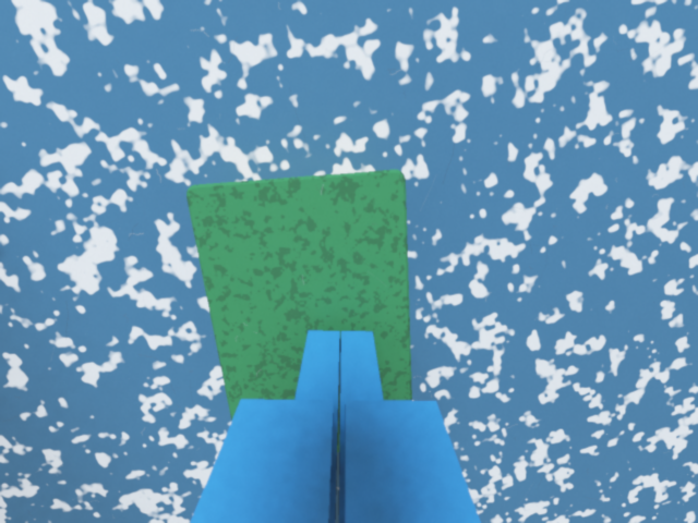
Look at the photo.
Operator: Distance, the sponge seen at (303, 275) to the point at (604, 327), in m? Answer in JSON.
Robot: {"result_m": 0.146}
Operator: Distance, the point at (366, 46) to the point at (687, 283), in m? Answer in JSON.
Robot: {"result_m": 0.179}
Operator: Distance, the point at (219, 89) to the point at (193, 340), in m? Answer in JSON.
Robot: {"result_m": 0.104}
Operator: Distance, the point at (368, 13) to the point at (673, 470), in m? Answer in JSON.
Robot: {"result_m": 0.276}
